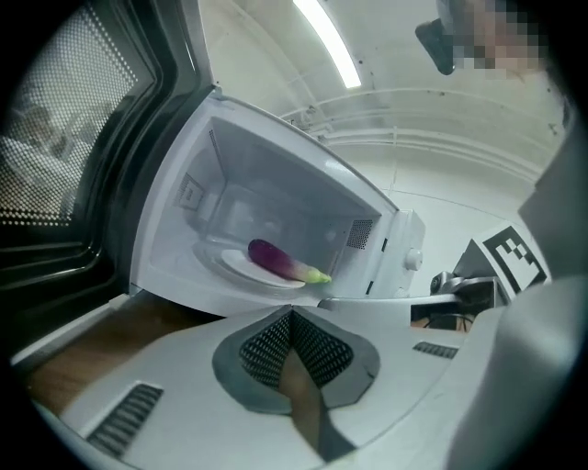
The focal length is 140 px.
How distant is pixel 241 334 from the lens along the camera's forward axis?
6.2 cm

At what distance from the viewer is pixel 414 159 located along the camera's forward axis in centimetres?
164.9

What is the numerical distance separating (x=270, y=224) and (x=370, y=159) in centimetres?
253.3

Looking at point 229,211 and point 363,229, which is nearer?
point 363,229

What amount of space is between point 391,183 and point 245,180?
2.264m

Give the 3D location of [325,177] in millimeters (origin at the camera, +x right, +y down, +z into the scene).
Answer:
(40, -75, 170)

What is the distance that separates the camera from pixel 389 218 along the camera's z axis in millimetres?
215

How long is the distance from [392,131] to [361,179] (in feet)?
7.185

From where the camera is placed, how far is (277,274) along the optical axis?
228 mm

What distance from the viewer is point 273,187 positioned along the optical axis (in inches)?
12.08

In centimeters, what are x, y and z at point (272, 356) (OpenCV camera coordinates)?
(-1.5, 8.1, 7.4)

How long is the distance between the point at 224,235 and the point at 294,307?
0.332 metres

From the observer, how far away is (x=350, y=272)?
0.759 feet

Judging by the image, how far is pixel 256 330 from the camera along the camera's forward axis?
0.225ft

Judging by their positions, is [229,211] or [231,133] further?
[229,211]

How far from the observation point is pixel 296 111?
6.303 ft

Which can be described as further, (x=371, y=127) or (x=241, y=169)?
(x=371, y=127)
